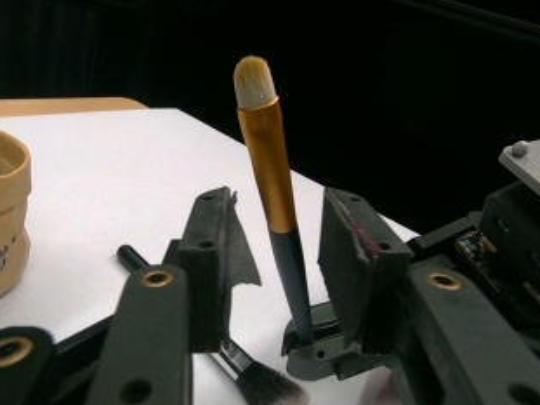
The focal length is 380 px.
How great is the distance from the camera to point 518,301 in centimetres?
16.6

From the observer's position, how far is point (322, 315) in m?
0.162

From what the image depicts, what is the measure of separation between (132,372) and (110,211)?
0.897 ft

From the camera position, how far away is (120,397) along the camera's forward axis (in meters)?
0.046

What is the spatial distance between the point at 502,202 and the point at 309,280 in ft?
0.586

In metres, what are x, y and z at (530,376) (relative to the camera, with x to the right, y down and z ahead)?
(0.034, 0.023, 0.052)

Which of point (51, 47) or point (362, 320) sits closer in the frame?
point (362, 320)

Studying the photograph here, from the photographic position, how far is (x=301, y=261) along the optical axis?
99 millimetres

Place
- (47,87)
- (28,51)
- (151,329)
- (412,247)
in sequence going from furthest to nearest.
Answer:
(47,87)
(28,51)
(412,247)
(151,329)

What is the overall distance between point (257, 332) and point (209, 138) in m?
0.343

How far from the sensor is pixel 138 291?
0.065m

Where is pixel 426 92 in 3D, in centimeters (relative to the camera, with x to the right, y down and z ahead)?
(39.1, -27.6, 98.1)

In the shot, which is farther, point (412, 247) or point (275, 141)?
point (412, 247)

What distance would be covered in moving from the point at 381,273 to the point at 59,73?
2275 millimetres

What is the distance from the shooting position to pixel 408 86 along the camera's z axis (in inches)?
39.37

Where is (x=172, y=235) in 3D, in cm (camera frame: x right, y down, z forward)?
(-7.9, 2.7, 30.0)

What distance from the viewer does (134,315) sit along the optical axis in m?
0.059

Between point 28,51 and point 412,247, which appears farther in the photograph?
point 28,51

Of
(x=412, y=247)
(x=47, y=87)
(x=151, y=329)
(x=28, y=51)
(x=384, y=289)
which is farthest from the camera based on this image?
(x=47, y=87)

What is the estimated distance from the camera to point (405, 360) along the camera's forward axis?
0.075 meters

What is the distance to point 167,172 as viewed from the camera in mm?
392

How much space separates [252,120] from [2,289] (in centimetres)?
18.9

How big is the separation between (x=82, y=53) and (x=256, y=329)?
2167 mm
